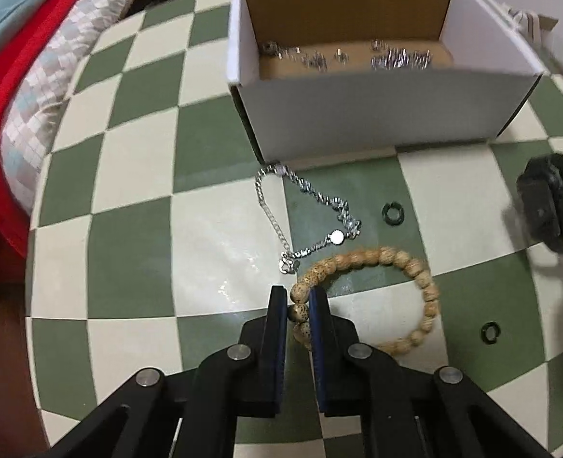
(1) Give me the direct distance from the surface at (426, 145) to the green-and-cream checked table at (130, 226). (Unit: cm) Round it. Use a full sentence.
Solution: A straight line from the surface at (426, 145) to the green-and-cream checked table at (130, 226) would be 21 cm long.
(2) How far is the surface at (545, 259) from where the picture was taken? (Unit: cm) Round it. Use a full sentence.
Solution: In camera coordinates, the surface at (545, 259) has a depth of 14 cm.
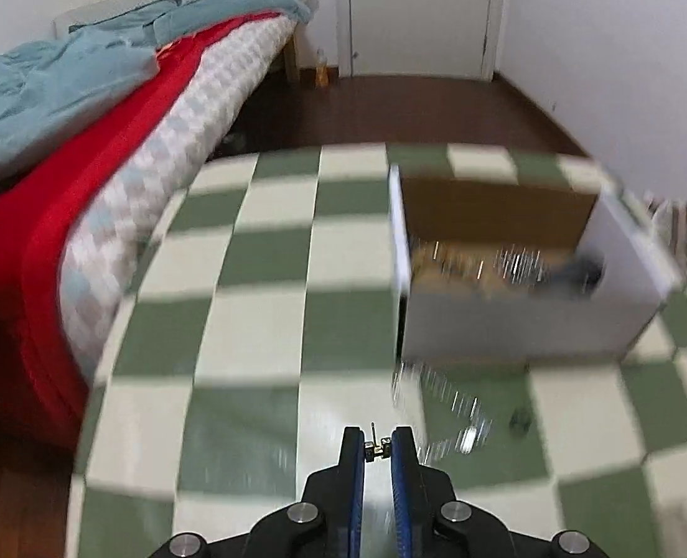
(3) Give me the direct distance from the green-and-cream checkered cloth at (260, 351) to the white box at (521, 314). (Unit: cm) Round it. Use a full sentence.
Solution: A straight line from the green-and-cream checkered cloth at (260, 351) to the white box at (521, 314) would be 17 cm long.
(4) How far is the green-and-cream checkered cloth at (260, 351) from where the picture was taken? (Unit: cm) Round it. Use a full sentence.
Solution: In camera coordinates, the green-and-cream checkered cloth at (260, 351) has a depth of 26 cm.
